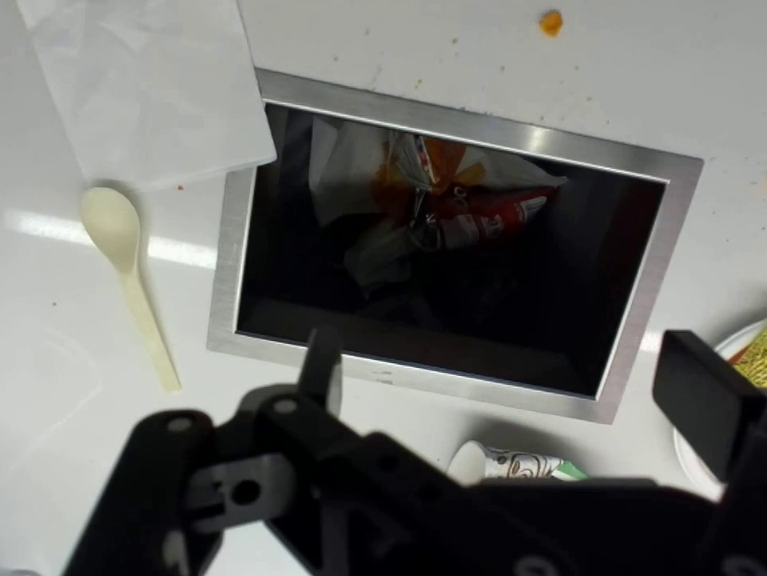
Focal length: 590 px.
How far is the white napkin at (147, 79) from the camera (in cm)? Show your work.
Actual size ≈ 12.2 cm
Edges: (56, 103), (250, 54)
Apparent size = √((250 − 56)² + (103 − 54)²) = 200 px
Distance from the camera = focal length × actual size / apparent size = 590 × 12.2 / 200 = 36.0 cm
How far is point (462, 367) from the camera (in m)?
0.411
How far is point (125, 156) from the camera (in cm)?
36.4
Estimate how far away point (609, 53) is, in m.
0.342
